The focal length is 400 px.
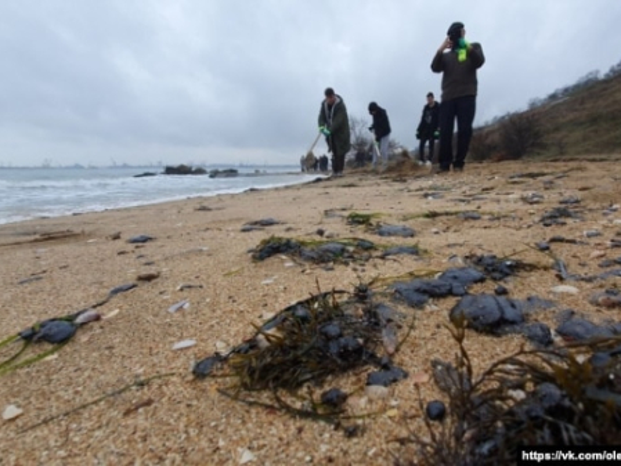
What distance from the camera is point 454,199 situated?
157 inches

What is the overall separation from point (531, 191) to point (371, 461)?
3967 millimetres

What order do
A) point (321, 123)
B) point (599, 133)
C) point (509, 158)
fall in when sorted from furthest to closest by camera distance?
point (599, 133) → point (509, 158) → point (321, 123)

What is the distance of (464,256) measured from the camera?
2.03 m

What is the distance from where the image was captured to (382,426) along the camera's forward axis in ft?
3.04

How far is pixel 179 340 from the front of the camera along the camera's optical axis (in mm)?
1472

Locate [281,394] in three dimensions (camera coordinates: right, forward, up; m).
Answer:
(-0.08, 1.11, -0.45)

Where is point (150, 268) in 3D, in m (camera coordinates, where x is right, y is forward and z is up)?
(-0.93, 2.42, -0.21)

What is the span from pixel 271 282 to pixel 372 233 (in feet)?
3.57

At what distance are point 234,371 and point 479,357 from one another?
73 cm

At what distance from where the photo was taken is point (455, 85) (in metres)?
6.15

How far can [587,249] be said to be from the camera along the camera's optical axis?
193 centimetres

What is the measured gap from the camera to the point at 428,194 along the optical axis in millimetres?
4605

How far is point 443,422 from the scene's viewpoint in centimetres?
86

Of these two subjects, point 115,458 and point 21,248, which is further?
point 21,248

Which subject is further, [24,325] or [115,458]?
[24,325]

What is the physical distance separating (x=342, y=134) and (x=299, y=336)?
941 centimetres

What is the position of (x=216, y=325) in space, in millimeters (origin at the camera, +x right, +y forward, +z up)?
(-352, 1547, -353)

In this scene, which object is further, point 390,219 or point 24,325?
point 390,219

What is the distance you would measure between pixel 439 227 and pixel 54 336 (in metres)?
2.32

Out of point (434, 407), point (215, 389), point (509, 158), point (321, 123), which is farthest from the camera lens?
point (509, 158)

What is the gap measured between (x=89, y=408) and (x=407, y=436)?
87 centimetres

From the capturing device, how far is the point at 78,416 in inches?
44.3
